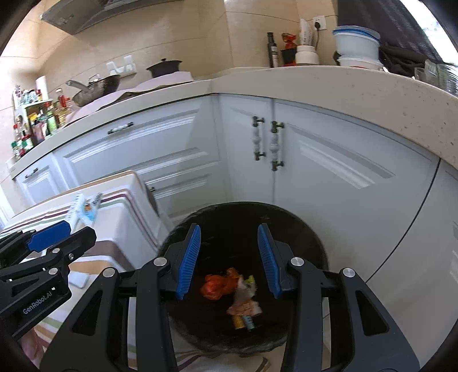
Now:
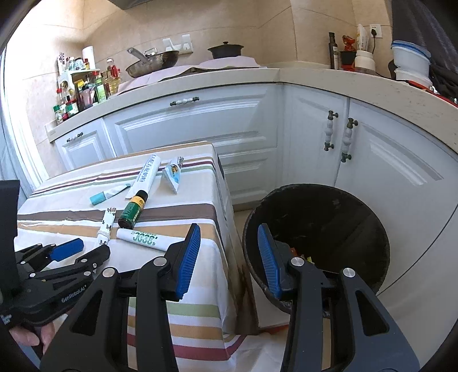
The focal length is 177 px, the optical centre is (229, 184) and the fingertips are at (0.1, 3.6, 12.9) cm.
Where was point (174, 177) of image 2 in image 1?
[87, 216]
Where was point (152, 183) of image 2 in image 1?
[77, 222]
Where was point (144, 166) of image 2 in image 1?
[71, 205]
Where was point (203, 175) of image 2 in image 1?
[114, 210]
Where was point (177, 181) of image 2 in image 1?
[91, 219]
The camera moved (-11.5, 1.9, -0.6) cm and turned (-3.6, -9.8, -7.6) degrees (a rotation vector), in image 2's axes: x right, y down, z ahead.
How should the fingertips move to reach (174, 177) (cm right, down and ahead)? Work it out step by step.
Match in image 1: (87, 216)
Lens distortion: too large to triangulate
Depth by eye ≈ 27.0 cm
Right of the camera ≈ -8.8 cm
Down from the camera ≈ -1.1 cm
From the fingertips = (right, down, depth) − fingertips = (-8.8, -1.1, 27.0) − (0.1, 3.6, 12.9) = (-8.9, -4.7, 14.1) cm
Between the fingers? no
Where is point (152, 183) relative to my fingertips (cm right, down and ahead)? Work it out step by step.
Match in image 1: (77, 222)
Lens distortion: too large to triangulate
Depth by eye ≈ 30.0 cm
Right of the camera ≈ -14.0 cm
Down from the camera ≈ -0.2 cm
From the fingertips = (right, down, depth) − fingertips = (-14.0, -0.2, 30.0) − (0.1, 3.6, 12.9) = (-14.1, -3.8, 17.1) cm
Between the fingers? no
